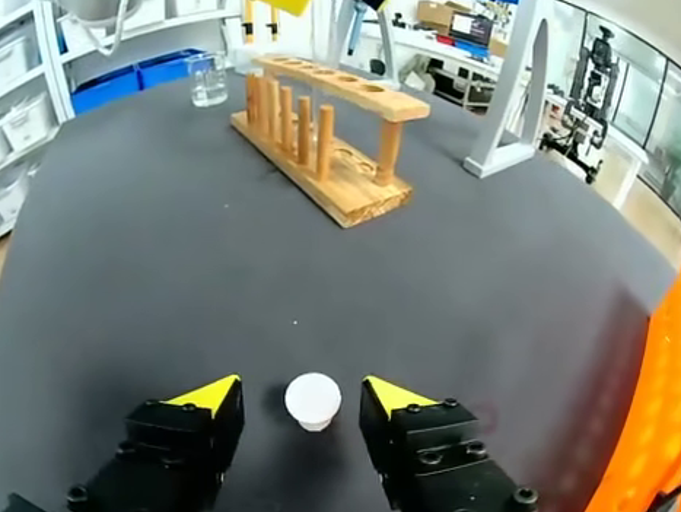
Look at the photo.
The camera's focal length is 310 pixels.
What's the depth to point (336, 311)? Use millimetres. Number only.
171
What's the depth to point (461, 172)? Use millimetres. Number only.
299
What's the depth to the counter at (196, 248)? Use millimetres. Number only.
197
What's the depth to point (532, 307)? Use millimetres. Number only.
182
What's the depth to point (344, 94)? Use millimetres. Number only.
204
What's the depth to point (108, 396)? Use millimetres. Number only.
117
